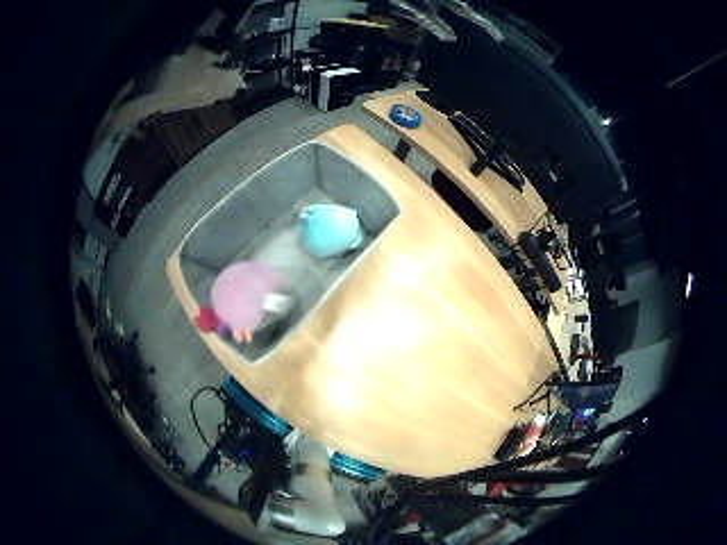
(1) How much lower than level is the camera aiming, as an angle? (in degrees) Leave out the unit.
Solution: 77
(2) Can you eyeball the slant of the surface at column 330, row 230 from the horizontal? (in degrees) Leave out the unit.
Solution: 19
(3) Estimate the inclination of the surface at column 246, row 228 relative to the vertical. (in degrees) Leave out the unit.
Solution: 3
